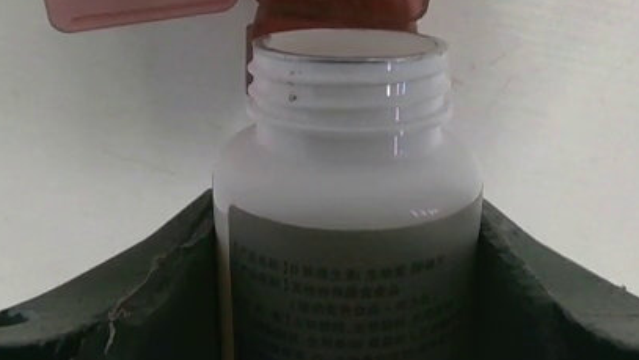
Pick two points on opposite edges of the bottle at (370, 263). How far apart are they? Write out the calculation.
Real span ≈ 4.6 cm
Opposite edges: (219, 263), (473, 263)
Apparent span = 473 − 219 = 254 px
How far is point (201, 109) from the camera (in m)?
0.18
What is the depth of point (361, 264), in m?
0.10
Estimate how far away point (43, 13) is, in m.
0.16
